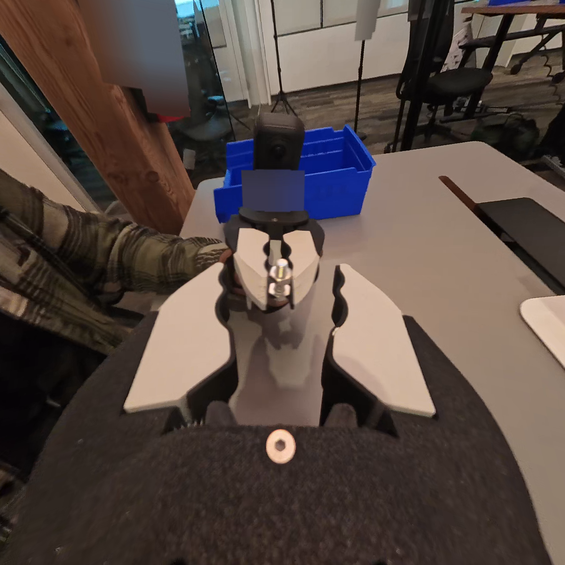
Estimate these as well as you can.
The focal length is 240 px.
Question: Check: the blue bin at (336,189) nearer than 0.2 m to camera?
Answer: nope

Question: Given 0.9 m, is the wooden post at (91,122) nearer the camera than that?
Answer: yep

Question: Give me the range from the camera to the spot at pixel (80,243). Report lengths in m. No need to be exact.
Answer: 0.33 m

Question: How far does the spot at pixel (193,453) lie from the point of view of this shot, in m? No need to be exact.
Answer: 0.05 m

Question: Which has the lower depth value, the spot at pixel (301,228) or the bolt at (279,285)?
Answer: the bolt at (279,285)

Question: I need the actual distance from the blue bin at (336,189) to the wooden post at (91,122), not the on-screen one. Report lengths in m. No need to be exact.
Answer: 0.62 m

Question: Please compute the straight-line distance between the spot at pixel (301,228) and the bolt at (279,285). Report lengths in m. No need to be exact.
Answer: 0.10 m

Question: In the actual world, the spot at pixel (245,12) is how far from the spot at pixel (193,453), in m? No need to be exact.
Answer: 5.05 m

